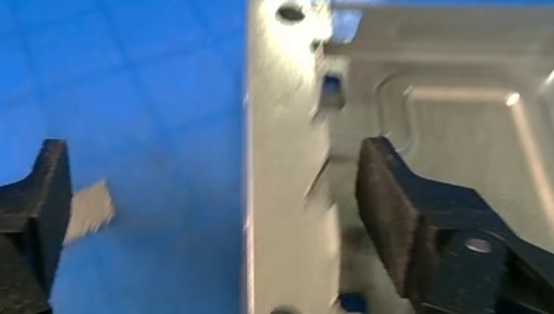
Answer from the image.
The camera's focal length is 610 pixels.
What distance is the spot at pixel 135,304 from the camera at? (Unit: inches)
About 8.2 inches.
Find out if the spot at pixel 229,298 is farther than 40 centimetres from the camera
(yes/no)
No.
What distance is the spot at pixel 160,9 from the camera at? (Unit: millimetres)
About 289 millimetres.
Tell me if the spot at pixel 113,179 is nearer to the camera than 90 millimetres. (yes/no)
No.
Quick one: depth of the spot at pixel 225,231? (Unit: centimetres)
About 22.7 centimetres.
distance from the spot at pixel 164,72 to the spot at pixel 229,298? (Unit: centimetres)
About 10.7 centimetres.
